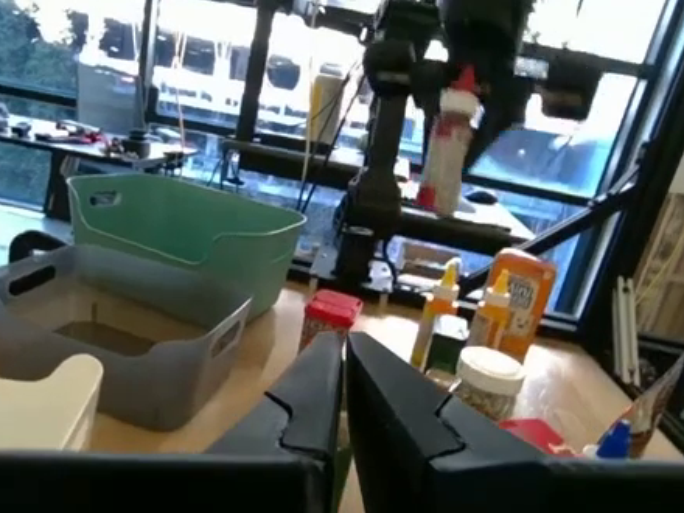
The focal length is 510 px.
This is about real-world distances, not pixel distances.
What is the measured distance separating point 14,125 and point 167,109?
4.549 ft

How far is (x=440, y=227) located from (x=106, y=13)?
3.09 meters

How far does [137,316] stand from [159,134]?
302.7 centimetres

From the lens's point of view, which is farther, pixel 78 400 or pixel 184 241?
pixel 184 241

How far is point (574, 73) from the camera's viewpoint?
15.52 inches

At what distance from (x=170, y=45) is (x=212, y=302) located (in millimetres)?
3248

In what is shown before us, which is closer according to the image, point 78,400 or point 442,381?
point 78,400

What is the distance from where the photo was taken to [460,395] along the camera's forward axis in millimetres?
360

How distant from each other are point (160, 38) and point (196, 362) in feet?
11.29

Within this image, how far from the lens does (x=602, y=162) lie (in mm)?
3368

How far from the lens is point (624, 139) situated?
3.30 metres

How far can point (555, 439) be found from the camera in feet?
0.80

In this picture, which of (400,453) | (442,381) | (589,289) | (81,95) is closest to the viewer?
(400,453)

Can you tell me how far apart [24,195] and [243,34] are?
1983 millimetres

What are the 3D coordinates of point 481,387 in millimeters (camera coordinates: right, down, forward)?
(93, 89, 348)

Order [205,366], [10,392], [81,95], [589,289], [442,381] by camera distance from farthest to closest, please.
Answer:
1. [81,95]
2. [589,289]
3. [442,381]
4. [205,366]
5. [10,392]

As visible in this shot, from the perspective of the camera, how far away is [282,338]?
0.58 metres

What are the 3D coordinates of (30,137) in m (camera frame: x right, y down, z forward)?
(-1.261, -0.482, 1.916)

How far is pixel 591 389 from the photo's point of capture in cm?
63.2

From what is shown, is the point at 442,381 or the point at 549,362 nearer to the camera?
the point at 442,381

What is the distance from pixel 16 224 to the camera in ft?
10.67

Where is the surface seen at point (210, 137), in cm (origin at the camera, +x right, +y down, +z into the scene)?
(-88.4, -79.3, 330.3)

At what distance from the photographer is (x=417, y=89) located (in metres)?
0.43
